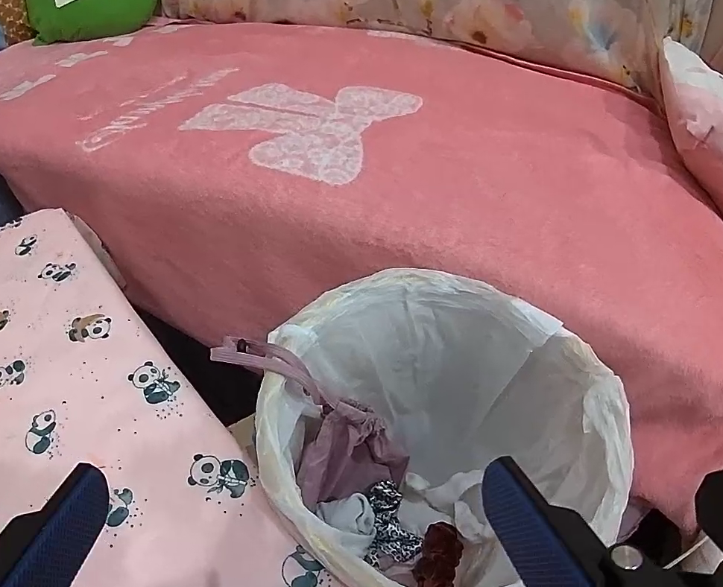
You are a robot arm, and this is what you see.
Which has the larger distance to the camera, pixel [683, 386] or pixel [612, 30]? -> pixel [612, 30]
What distance is pixel [396, 525] from the camera at? Roughly is fine. -> roughly 364 mm
What's farther from the viewpoint: pixel [595, 351] or pixel [551, 530]? -> pixel [595, 351]
Looking at this photo, is pixel [158, 130] or pixel [66, 418] farther from where the picture was taken? -> pixel [158, 130]
Can you measure pixel [66, 418] to pixel [595, 351]? Roughly is fine. -> roughly 379 mm
Distance from pixel [158, 130] to pixel [551, 530]? Roughly is fine. -> roughly 493 mm
